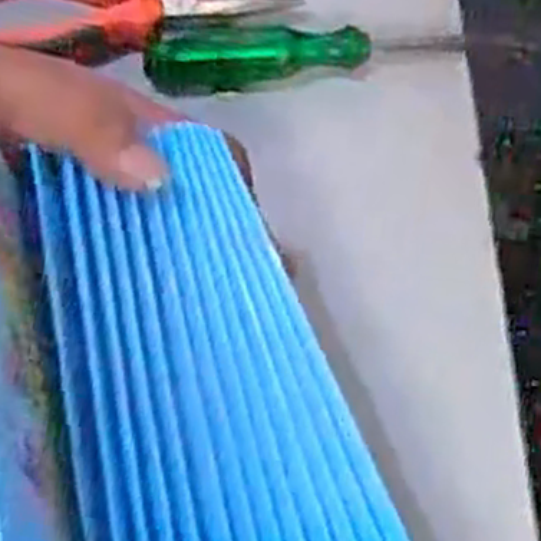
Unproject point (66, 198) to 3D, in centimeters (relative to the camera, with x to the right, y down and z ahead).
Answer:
(-6.8, -2.4, 36.9)

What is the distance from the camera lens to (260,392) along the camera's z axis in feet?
1.154

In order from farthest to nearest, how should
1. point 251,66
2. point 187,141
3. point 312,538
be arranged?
1. point 251,66
2. point 187,141
3. point 312,538

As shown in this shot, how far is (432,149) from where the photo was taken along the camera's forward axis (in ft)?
1.704

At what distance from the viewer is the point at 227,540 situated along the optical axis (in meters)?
0.337

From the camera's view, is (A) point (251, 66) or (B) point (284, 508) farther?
(A) point (251, 66)

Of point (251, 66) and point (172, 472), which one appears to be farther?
point (251, 66)

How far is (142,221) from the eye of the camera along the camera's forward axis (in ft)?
1.190

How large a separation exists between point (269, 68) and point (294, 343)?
19.9 centimetres

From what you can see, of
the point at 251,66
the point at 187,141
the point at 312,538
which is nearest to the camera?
the point at 312,538

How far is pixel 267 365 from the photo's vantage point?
1.160ft

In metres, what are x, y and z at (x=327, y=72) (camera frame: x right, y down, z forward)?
(0.026, -0.092, 0.519)

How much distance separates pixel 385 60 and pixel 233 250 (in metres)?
0.193

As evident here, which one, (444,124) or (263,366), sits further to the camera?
(444,124)

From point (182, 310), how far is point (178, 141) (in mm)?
57

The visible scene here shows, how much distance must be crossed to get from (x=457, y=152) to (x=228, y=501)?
239 millimetres

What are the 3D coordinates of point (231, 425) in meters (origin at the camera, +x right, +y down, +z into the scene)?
(-0.012, 0.049, 0.349)

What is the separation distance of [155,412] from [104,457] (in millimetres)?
22

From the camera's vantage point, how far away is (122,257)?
363 millimetres

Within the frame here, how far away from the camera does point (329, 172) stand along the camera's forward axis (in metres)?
0.526

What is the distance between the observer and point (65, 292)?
0.366 metres

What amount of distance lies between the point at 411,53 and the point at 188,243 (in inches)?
7.97

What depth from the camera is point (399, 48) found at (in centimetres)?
51.8
